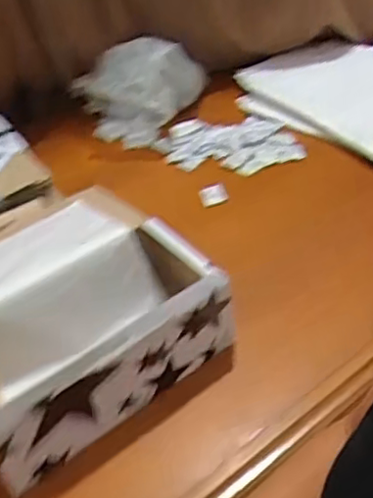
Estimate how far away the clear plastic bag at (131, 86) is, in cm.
107.1
